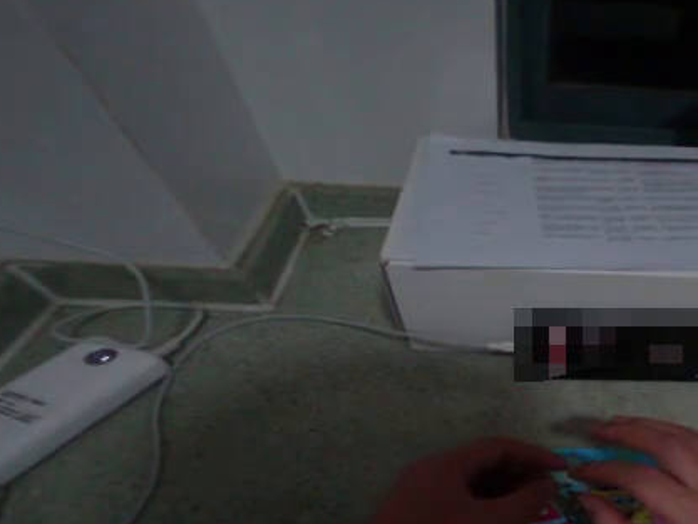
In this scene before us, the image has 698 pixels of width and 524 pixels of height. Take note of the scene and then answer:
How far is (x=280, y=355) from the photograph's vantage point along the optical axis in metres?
0.484

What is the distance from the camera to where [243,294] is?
0.526 m

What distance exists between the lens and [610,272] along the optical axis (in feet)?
1.107

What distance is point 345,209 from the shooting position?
2.108ft

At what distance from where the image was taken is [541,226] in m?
0.388

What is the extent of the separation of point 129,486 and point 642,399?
1.239 ft

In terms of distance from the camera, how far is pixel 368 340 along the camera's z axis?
47.8 centimetres

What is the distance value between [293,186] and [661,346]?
1.433ft

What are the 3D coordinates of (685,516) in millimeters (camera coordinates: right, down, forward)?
(146, 150, 181)

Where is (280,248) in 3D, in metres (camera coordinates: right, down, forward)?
(-0.059, -0.012, 0.598)

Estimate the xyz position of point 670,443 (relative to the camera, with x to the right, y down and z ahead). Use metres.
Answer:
(0.154, 0.113, 0.214)

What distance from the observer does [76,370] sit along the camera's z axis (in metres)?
0.469

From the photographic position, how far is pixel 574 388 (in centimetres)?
38.2

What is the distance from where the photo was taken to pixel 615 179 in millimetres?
433
